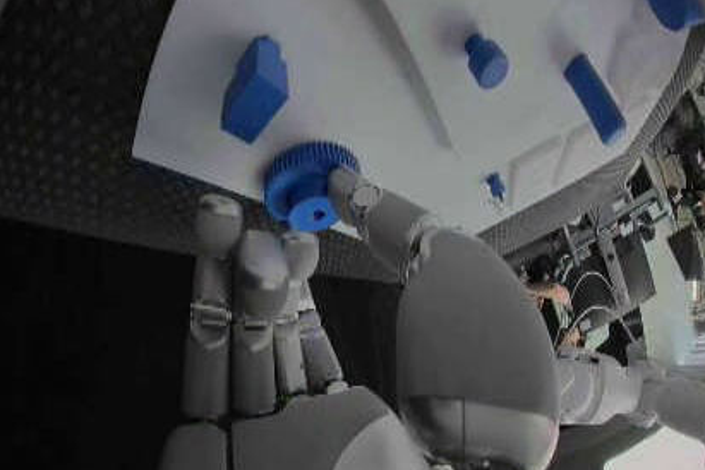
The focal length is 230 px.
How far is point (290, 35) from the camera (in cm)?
6.6
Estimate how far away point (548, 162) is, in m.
0.166
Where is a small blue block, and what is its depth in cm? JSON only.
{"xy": [259, 86], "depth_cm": 5.5}
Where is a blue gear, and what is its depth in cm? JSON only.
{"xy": [295, 192], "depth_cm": 12.4}
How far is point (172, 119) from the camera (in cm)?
7.6
